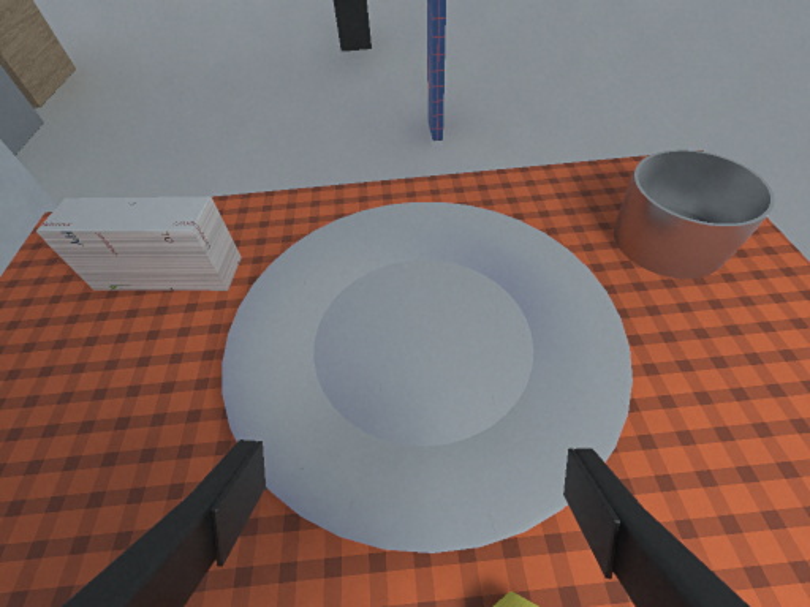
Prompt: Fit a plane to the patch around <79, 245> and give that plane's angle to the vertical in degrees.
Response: roughly 0 deg

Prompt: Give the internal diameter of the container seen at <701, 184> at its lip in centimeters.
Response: roughly 8cm

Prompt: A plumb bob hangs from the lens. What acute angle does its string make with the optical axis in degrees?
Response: roughly 38 deg

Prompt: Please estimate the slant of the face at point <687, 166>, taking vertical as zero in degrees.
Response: roughly 1 deg

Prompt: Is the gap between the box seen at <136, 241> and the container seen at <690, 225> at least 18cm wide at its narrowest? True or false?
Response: true

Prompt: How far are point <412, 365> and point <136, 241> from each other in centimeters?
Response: roughly 19cm

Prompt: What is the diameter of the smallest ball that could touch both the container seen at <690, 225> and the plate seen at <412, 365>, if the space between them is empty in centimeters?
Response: roughly 4cm

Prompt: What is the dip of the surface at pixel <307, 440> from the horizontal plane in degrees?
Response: roughly 13 deg

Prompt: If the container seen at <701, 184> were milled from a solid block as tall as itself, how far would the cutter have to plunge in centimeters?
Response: roughly 5cm

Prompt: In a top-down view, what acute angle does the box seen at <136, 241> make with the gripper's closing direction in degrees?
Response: roughly 1 deg

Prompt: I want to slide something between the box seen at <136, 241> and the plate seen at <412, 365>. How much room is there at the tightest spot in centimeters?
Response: roughly 3cm

